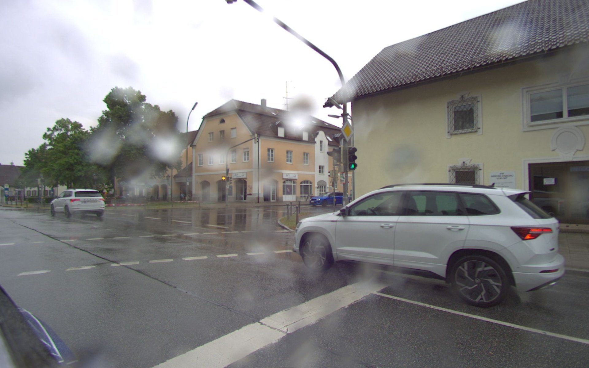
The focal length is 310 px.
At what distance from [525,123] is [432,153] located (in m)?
3.40

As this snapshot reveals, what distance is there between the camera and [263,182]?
36860 millimetres

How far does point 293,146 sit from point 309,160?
3257mm

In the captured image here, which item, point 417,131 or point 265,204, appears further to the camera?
point 265,204

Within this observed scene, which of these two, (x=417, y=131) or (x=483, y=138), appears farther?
(x=417, y=131)

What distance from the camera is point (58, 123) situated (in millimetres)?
56183

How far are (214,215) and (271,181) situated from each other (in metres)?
9.00

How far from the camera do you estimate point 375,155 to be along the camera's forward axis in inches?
607

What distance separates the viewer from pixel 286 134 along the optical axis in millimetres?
40741

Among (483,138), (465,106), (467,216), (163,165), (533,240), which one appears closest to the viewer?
(533,240)

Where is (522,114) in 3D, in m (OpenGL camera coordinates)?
(8.70, 2.50, -11.46)

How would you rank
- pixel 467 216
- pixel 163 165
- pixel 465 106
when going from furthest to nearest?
pixel 163 165 → pixel 465 106 → pixel 467 216

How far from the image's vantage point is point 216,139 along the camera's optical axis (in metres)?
40.8

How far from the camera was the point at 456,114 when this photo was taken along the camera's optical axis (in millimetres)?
13410

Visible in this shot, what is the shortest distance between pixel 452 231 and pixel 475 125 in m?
10.4

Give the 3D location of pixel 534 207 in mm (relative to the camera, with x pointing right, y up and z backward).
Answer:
(2925, -286, -3665)

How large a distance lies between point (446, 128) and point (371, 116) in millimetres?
3647

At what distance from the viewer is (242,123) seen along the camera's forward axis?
124 feet

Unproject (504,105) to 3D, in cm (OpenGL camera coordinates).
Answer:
(829, 290, -1183)

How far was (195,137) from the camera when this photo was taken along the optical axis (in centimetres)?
5080

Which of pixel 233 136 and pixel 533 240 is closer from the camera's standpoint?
pixel 533 240

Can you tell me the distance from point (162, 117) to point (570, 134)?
35.9 meters

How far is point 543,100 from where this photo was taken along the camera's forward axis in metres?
11.1
